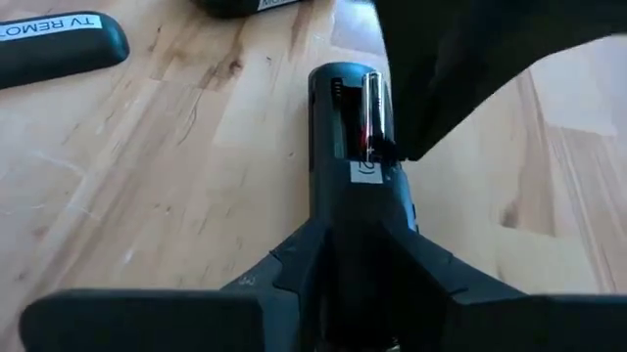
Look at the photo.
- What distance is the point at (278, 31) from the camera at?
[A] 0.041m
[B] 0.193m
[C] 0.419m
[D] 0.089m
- [B] 0.193m
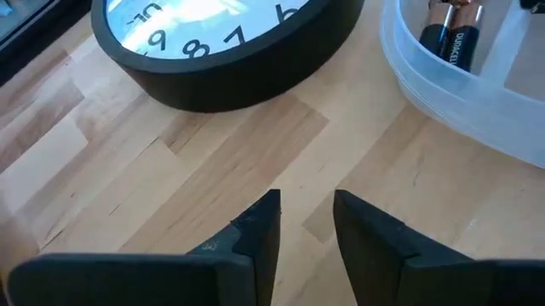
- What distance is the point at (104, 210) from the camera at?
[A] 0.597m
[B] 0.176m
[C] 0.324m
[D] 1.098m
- [B] 0.176m
